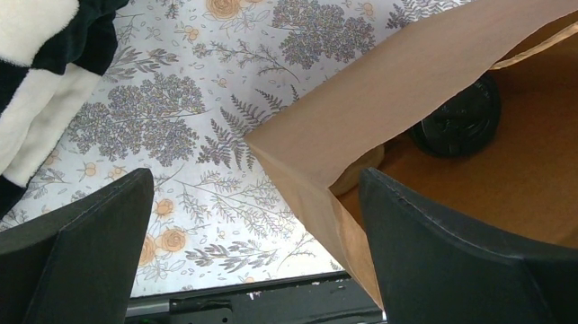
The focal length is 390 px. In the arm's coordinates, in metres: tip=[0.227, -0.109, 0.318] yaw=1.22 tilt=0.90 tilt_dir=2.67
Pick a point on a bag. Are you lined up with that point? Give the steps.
Bag: pixel (570, 163)
Spot straight below the gripper: (220, 142)
Gap right in the picture ≈ 0.225 m
Gap up in the picture ≈ -0.007 m
Picture right, in the arm's axes = (cos(yaw), sin(yaw)) = (cos(1.22), sin(1.22)) = (0.344, 0.939)
Picture up, in the arm's axes = (-sin(yaw), cos(yaw)) = (-0.939, 0.344)
Move = gap right × picture right + gap up × picture up = 0.225 × (0.344, 0.939) + (-0.007) × (-0.939, 0.344) = (0.084, 0.209) m
Target = tip + move = (0.227, -0.109) + (0.084, 0.209) = (0.311, 0.100) m
Distance to move = √(0.084² + 0.209²) = 0.225 m
Lined up (within 0.02 m)? 0.225 ≥ 0.02, so no
